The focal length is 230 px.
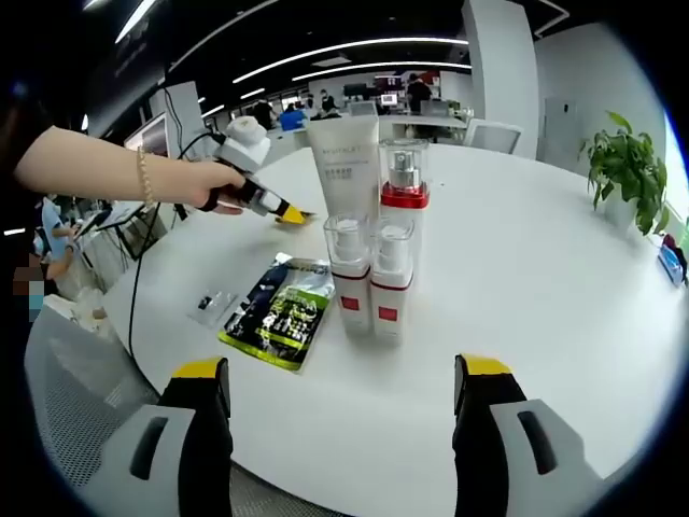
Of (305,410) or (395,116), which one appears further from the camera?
(395,116)

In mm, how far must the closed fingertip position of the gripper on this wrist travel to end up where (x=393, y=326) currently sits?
61

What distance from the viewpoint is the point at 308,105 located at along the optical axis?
4.57 metres

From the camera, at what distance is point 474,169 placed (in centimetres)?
57.9

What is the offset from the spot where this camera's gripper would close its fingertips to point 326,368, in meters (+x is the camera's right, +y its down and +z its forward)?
(-0.025, 0.047, 0.068)

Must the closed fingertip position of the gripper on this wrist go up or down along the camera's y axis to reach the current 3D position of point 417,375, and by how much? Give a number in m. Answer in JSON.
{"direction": "down", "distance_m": 0.047}

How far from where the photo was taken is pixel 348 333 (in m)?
0.22

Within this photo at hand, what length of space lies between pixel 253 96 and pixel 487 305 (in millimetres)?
6037

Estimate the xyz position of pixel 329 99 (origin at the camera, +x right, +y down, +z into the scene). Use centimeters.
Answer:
(-25.0, -360.0, 422.2)

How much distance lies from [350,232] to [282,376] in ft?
0.49

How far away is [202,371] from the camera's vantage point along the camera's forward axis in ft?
0.27

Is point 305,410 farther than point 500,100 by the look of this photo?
No

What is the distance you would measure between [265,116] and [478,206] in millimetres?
4445

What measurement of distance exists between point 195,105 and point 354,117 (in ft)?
16.17

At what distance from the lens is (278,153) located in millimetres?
2517

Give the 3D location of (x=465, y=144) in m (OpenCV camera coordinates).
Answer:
(0.621, -0.572, 0.911)

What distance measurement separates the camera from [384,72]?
378.1cm

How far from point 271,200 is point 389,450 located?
0.34m

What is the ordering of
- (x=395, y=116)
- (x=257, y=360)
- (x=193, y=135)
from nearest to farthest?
1. (x=257, y=360)
2. (x=395, y=116)
3. (x=193, y=135)

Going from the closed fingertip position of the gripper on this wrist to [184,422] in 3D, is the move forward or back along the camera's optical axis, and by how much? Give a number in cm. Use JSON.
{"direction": "back", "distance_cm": 7.9}

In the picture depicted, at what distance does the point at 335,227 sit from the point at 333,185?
0.05 metres

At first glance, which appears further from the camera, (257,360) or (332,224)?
(257,360)

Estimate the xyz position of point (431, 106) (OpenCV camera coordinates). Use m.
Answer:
(1.370, -2.335, 2.699)

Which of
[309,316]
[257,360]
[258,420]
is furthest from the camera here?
[309,316]

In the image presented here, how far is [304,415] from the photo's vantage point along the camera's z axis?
0.16 metres

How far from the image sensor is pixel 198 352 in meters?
0.22

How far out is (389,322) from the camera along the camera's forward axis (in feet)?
0.58
